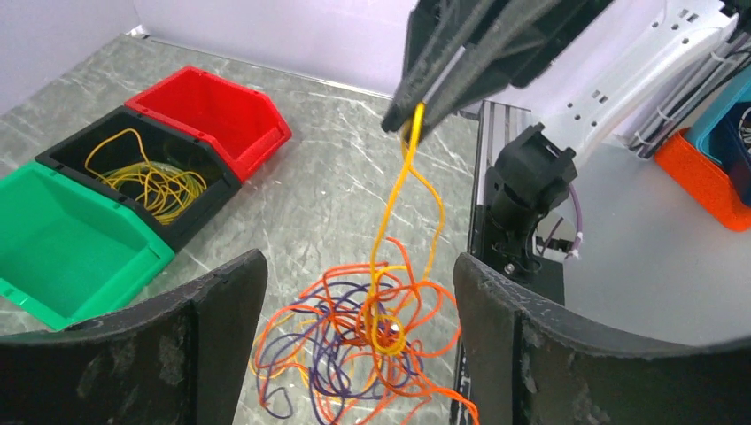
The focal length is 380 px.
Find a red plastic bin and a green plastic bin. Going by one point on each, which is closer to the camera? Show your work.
Red plastic bin: at (197, 102), depth ≈ 59.0 cm
Green plastic bin: at (84, 254), depth ≈ 43.9 cm
Comparison: 43.9 < 59.0
Closer to the camera: green plastic bin
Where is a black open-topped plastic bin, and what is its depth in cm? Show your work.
Pixel: (173, 150)
Edge pixels: (85, 128), (215, 213)
Span in pixels = √((215 - 85)² + (213 - 128)²) = 155 px
Physical span ≈ 18.6 cm
Depth = focal length · physical span / span in pixels = 380 · 18.6 / 155 = 45.6 cm
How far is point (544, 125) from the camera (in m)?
0.441
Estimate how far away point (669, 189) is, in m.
0.643
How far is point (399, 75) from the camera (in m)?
0.734
